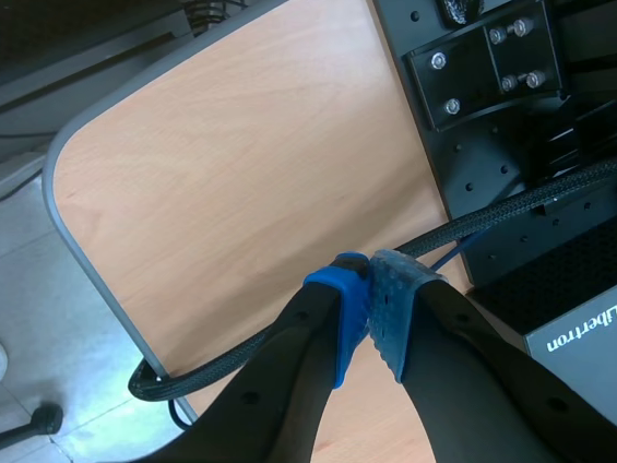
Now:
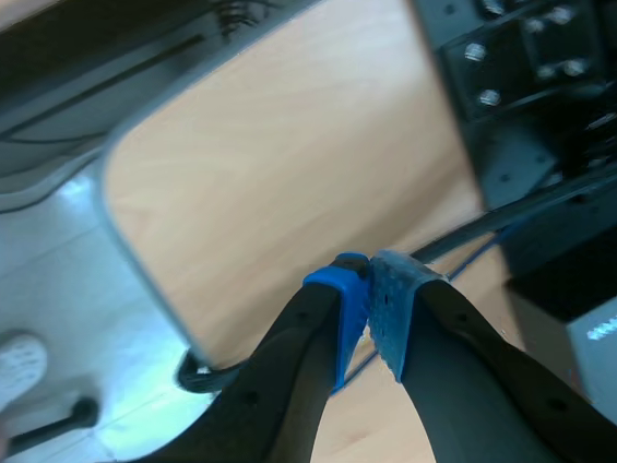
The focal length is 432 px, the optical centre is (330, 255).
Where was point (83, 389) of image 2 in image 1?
[46, 394]
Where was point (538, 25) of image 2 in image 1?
[499, 36]
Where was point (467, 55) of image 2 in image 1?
[432, 63]
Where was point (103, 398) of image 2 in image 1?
[66, 404]
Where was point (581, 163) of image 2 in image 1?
[544, 174]
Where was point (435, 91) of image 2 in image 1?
[399, 98]
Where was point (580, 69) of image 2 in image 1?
[539, 82]
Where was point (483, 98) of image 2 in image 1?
[447, 107]
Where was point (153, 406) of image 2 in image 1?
[119, 412]
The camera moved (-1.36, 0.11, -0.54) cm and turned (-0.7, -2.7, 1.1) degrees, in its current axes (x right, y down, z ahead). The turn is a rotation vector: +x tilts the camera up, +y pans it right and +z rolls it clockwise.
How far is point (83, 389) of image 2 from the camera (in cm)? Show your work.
Match in image 1: (46, 394)
Lens distortion: small
With the camera's turn undone = (46, 394) rotated by (0.7, 2.7, -1.1) degrees = (78, 389)
Shift in x = 78 - 83 = -5 px, too small to triangulate
Estimated depth: about 110.1 cm
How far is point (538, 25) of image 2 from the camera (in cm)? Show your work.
Match in image 1: (499, 36)
Lens distortion: small
With the camera's turn undone = (499, 36) rotated by (0.7, 2.7, -1.1) degrees = (520, 21)
Shift in x = 520 - 538 = -18 px
Pixels from centre = 520 - 330 = 190 px
Depth = (focal length * move right - pixels from centre * move ahead) / shift = (432 * (-1.36) - 190 * (-0.54)) / (-18) = (-587.52 - (-102.6)) / (-18) = -484.92 / (-18) = 26.9 cm
